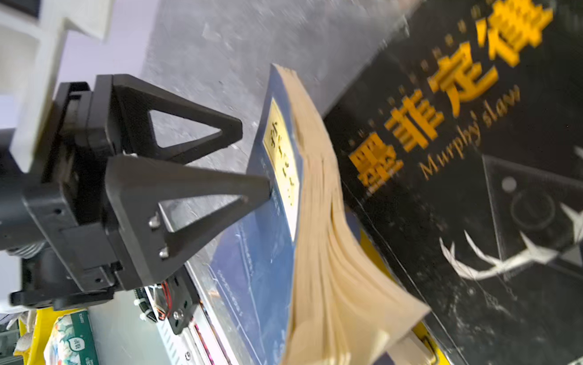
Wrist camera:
Of the black book at (535, 178) and the navy book at (326, 247), the lower depth value goes to the navy book.
Point (37, 296) lies at roughly 32cm from the camera.
The range offset of point (353, 41) beyond point (25, 98) is 11cm.
The distance between the lens and point (219, 326) is 35cm.
Seen from the camera, point (456, 95) lies at a depth of 15cm.
Point (389, 256) appears at a camera distance of 16cm.
The range from the camera to point (483, 135) is 15cm.
